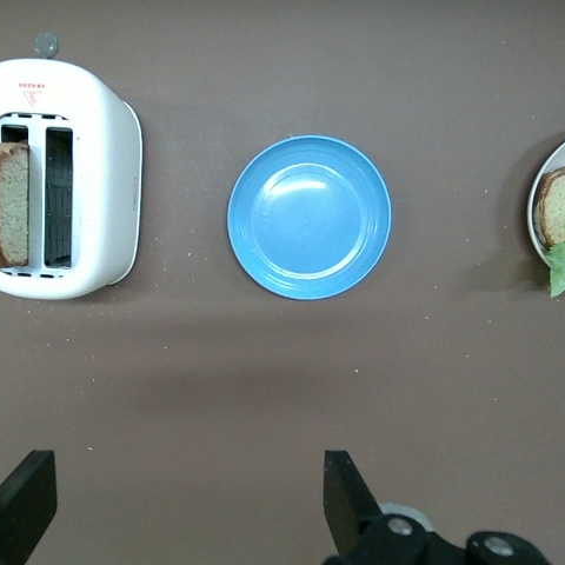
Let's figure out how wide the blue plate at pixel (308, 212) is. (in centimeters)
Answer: About 19.8 cm, judging by the image.
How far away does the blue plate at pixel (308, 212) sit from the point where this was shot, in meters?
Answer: Close to 0.572 m.
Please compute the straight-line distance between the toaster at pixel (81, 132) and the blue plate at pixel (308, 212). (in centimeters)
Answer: I'd say 28.9 cm.
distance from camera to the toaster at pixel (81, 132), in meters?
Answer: I'd estimate 0.415 m.
